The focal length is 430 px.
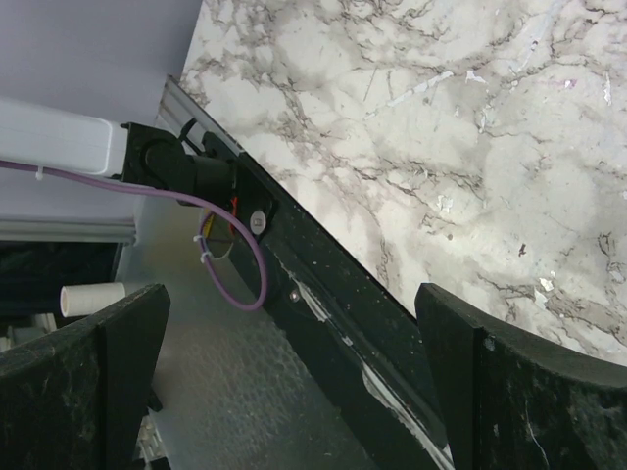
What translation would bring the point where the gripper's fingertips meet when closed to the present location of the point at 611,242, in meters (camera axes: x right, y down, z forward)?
(0.179, -0.015, 0.094)

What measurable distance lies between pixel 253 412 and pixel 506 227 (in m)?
0.36

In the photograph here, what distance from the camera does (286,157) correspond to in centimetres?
46.8

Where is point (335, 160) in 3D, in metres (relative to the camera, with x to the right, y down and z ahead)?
(0.021, -0.072, 0.412)

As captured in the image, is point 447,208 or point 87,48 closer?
point 447,208

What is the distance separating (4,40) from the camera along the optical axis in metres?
0.57

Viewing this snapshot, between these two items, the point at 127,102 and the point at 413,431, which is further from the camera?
the point at 127,102

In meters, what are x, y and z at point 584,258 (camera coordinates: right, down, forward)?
(0.161, 0.014, 0.253)

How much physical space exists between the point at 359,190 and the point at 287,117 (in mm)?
141

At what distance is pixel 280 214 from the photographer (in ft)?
1.56

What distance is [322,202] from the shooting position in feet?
1.39

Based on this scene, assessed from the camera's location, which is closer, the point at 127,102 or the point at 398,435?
the point at 398,435

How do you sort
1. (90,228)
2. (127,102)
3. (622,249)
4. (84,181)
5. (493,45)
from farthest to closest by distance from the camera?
(90,228)
(127,102)
(84,181)
(493,45)
(622,249)

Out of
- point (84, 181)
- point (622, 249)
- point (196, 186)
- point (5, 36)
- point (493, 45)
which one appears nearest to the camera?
point (622, 249)

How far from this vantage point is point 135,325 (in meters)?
0.12

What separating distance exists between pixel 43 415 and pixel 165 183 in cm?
40.1

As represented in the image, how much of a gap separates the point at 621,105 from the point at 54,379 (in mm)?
294

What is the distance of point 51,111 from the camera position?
1.269 feet

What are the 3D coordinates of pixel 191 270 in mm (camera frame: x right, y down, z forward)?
(-181, 53, 629)

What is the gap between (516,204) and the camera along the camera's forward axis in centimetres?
28.3

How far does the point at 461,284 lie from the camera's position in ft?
1.02

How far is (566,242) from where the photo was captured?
10.24 inches

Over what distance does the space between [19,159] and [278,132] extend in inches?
9.94

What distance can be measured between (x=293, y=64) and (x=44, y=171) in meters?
0.27

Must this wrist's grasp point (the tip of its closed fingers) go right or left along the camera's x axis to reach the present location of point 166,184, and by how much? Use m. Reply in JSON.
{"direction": "left", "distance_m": 0.150}

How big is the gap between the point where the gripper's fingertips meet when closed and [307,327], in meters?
0.29

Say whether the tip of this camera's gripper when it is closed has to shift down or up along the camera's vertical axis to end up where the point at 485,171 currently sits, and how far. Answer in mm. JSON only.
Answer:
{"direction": "up", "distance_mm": 64}
